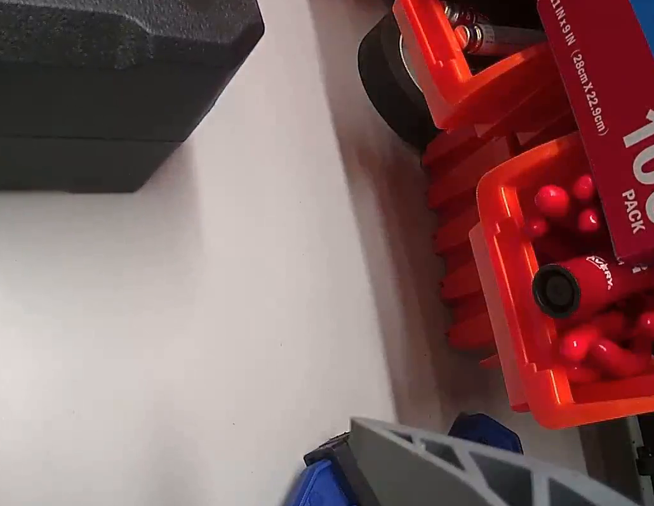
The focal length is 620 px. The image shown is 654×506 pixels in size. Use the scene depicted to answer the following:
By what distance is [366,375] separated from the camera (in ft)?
1.129

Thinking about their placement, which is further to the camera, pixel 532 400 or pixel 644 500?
pixel 644 500

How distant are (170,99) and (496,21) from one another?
0.559 ft

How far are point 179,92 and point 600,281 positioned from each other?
0.163 meters

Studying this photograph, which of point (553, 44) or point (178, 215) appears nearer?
point (553, 44)

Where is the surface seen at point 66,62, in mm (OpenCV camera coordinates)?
(-82, -63, 188)

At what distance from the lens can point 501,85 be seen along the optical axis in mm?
279

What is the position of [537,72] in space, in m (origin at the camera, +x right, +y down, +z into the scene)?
(0.088, -0.074, 0.272)

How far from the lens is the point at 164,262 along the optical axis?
0.969 ft

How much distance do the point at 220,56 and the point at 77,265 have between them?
117 millimetres

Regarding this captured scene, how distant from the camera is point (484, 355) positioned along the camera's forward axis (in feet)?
1.325

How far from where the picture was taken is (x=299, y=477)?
29.6 centimetres

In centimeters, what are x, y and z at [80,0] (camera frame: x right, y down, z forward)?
(-7.5, -8.3, 18.4)

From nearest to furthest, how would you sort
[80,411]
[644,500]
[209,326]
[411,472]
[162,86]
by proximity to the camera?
[411,472] → [162,86] → [80,411] → [209,326] → [644,500]

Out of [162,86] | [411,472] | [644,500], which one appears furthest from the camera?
[644,500]

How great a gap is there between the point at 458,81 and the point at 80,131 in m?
0.165

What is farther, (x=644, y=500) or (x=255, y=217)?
(x=644, y=500)

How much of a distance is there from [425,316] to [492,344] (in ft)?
0.139

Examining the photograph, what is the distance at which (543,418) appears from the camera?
0.794 feet

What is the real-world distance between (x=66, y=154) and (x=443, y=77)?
0.562 feet

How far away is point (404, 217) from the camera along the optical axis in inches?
16.14

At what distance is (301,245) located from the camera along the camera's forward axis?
1.152 feet

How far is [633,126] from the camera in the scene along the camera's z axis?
22.4cm
